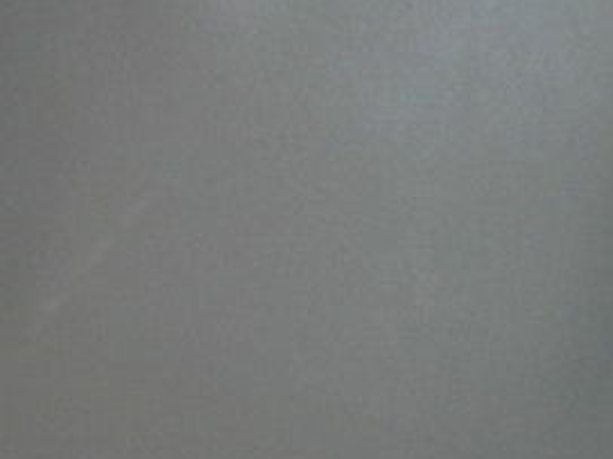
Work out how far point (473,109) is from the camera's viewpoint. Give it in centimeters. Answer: 34.6 centimeters
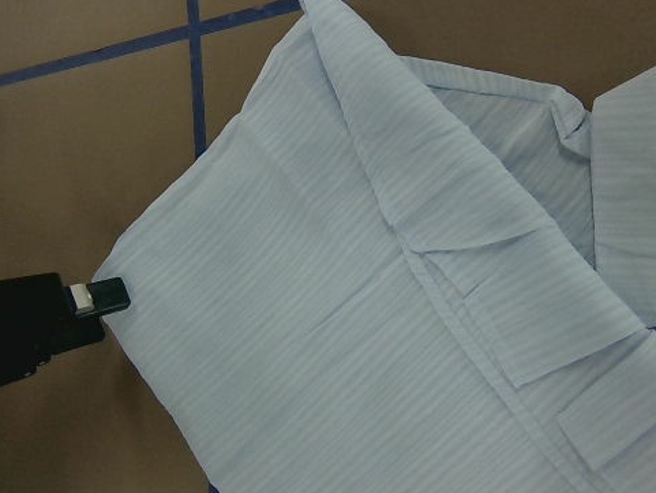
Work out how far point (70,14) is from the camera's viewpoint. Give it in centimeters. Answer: 49.3 centimeters
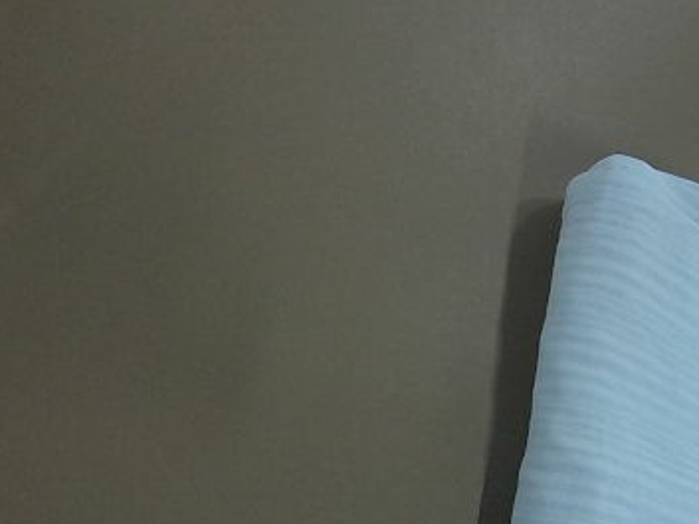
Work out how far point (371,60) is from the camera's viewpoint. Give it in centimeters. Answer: 30.0 centimeters
